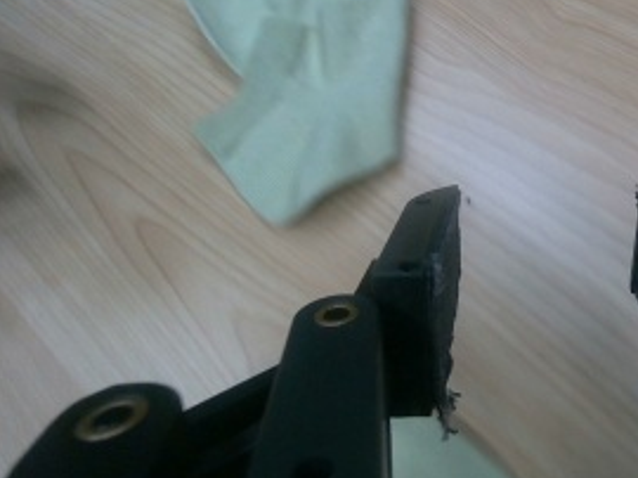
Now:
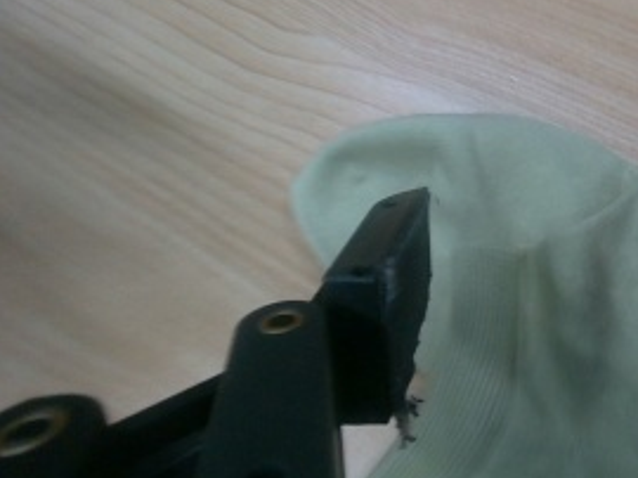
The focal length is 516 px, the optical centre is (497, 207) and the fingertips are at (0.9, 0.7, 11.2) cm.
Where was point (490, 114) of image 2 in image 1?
[601, 146]
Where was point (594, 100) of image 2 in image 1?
out of view
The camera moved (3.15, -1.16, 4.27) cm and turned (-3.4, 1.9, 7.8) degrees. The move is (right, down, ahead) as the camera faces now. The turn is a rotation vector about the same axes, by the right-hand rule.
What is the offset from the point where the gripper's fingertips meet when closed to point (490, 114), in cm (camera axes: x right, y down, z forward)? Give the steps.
Same point in image 1: (601, 146)
Lens distortion: small
Without the rotation = (601, 146) rotated by (3.4, -1.9, -7.8) degrees = (573, 103)
Parallax in x = 573 - 490 = 83 px
Pixels from centre = 573 - 497 = 76 px
Depth = (focal length · move right - pixels from centre · move ahead) / parallax = (516 · 3.15 - 76 · 4.27) / 83 = (1625.4 - 324.52) / 83 = 1300.88 / 83 = 15.7 cm
Right of the camera = (x - centre x) · depth / focal length = (490 - 497) · 15.7 / 516 = -0.2 cm
Down from the camera = (y - centre y) · depth / focal length = (114 - 207) · 15.7 / 516 = -2.8 cm
From the fingertips = (right, down, depth) - fingertips = (-0.2, -2.8, 15.7) - (0.9, 0.7, 11.2) = (-1.1, -3.5, 4.5) cm
If I closed now, would that point be between the fingertips? no
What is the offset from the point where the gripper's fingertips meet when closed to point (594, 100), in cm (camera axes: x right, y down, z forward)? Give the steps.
Same point in image 1: out of view, so can't triangulate
Depth by eye ≈ 15.7 cm
Right of the camera = (x - centre x) · depth / focal length = (594 - 497) · 15.7 / 516 = 3.0 cm
Down from the camera = (y - centre y) · depth / focal length = (100 - 207) · 15.7 / 516 = -3.3 cm
From the fingertips = (right, down, depth) - fingertips = (3.0, -3.3, 15.7) - (0.9, 0.7, 11.2) = (2.1, -4.0, 4.5) cm
If I closed now, would that point be between the fingertips? no
